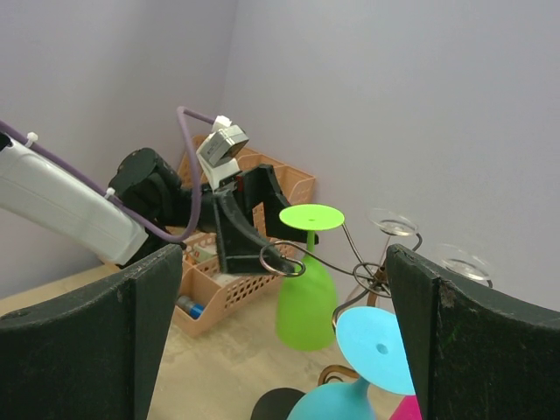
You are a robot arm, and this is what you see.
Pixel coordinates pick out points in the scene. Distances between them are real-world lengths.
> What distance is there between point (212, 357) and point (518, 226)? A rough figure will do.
approximately 0.58 m
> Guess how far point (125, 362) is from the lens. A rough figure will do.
approximately 0.10 m
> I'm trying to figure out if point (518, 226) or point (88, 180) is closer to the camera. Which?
point (88, 180)
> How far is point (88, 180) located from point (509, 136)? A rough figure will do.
approximately 0.63 m
